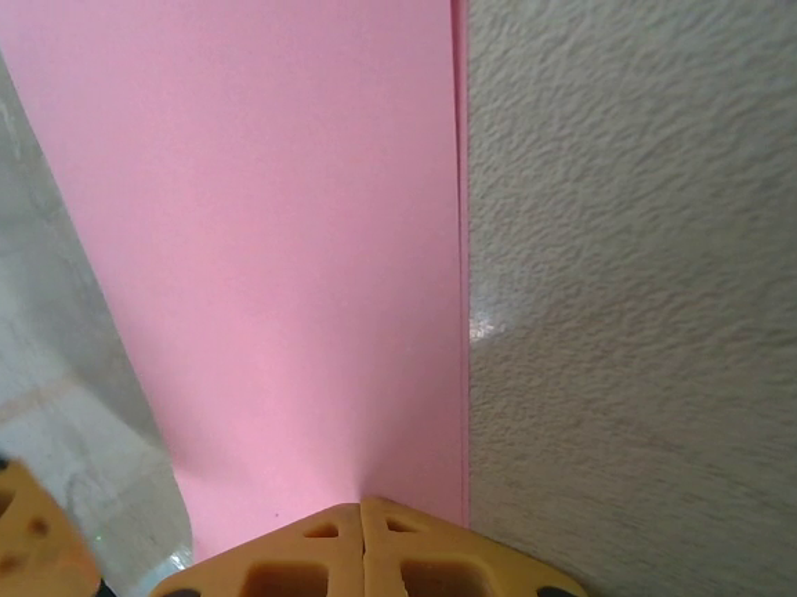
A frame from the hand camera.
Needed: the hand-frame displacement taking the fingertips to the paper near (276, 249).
0.014 metres left; 0.048 metres up; 0.006 metres forward.
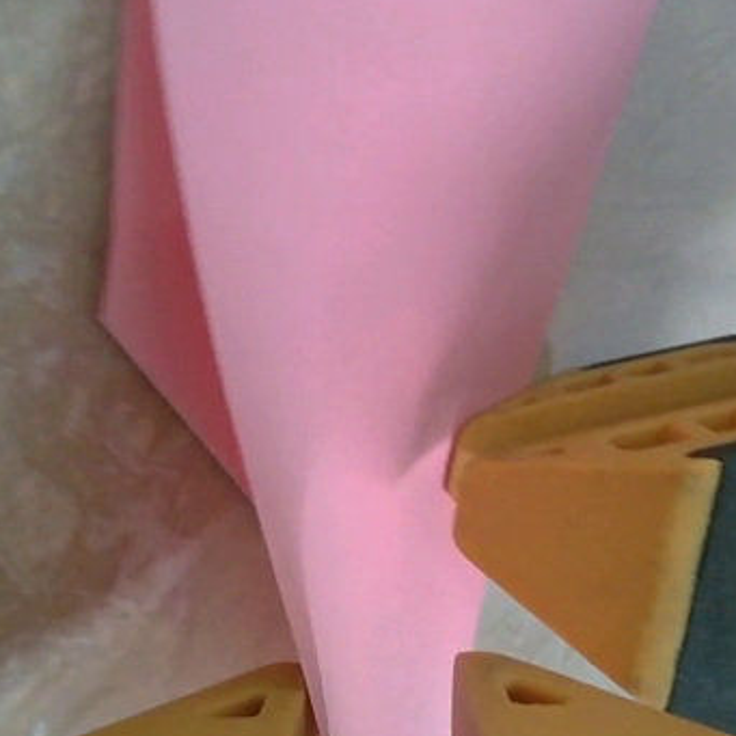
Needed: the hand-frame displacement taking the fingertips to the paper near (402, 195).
0.003 metres right; 0.044 metres up; 0.048 metres forward.
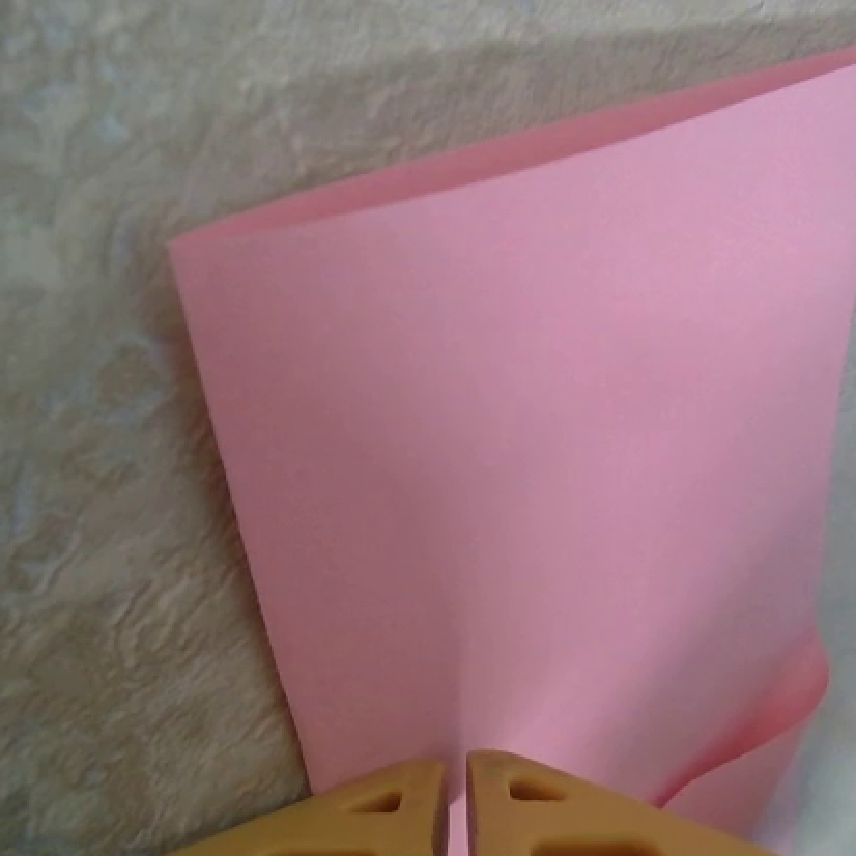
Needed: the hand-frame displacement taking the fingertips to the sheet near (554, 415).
0.011 metres right; 0.042 metres up; 0.009 metres forward.
